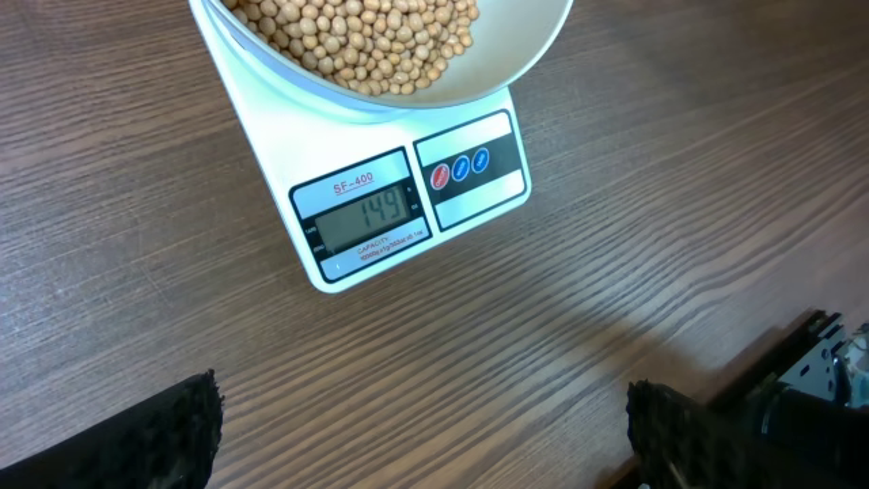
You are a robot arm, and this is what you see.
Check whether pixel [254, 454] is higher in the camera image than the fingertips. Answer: No.
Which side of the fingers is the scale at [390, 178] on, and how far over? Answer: 1.0 inches left.
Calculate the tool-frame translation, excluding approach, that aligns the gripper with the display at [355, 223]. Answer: 1.7 inches left; 0.9 inches down.
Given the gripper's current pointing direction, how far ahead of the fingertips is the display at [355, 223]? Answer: ~5.9 inches.
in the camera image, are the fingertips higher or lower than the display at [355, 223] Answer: Lower.
